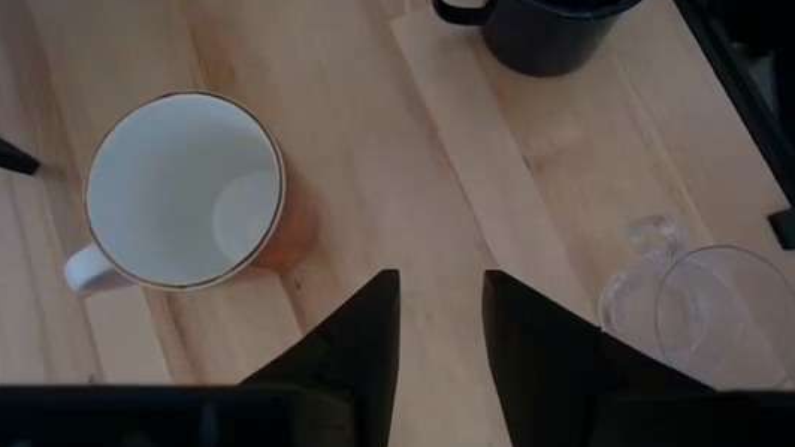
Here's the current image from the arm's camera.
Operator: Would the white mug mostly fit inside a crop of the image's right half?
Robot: no
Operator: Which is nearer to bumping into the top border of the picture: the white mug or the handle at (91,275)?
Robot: the white mug
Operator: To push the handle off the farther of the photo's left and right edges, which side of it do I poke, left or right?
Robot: left
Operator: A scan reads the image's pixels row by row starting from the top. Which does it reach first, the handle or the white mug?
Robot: the white mug
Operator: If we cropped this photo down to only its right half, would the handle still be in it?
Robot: no
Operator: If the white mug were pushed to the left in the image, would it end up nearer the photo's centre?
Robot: no
